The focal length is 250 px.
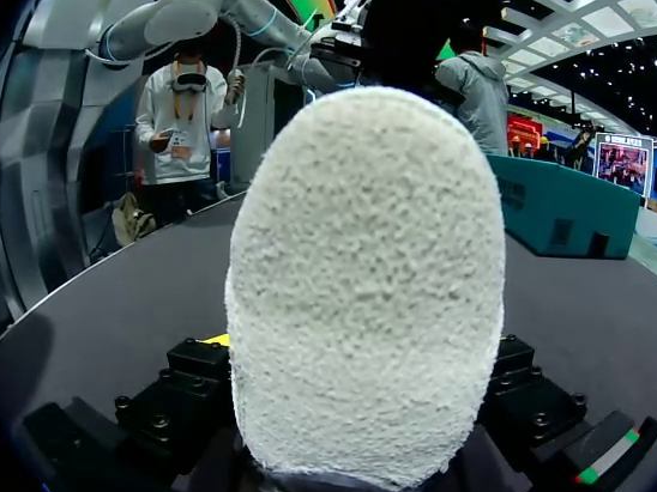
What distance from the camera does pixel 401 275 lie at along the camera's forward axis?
0.157ft

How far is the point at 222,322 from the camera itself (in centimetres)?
17.6

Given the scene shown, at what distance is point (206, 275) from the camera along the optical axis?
24.1 centimetres

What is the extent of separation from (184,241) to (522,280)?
0.45 meters

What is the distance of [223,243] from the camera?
326 mm

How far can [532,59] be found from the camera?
3596mm

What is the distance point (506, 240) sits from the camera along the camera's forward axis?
1.136 ft

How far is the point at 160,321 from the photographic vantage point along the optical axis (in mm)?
168

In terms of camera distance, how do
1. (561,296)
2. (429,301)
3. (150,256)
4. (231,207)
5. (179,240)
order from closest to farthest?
1. (429,301)
2. (561,296)
3. (150,256)
4. (179,240)
5. (231,207)

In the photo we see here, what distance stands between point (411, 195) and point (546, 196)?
377 mm

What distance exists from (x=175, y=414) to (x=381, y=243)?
0.07 meters

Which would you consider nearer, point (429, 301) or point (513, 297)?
point (429, 301)

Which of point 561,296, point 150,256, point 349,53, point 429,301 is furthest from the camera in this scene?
point 150,256

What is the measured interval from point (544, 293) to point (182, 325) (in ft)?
1.12

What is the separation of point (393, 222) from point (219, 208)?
530 millimetres

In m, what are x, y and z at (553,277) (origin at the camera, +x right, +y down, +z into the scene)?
(0.276, 0.043, 0.222)

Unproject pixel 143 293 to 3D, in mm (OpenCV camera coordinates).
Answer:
(-184, 49, 200)

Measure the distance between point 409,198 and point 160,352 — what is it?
182 millimetres

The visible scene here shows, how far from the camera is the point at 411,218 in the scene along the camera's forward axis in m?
0.05

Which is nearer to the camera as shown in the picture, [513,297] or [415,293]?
[415,293]

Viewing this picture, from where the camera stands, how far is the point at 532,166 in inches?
11.61

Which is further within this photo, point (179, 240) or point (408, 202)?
point (179, 240)

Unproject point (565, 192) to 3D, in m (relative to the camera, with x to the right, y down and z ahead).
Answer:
(0.337, -0.075, 0.240)
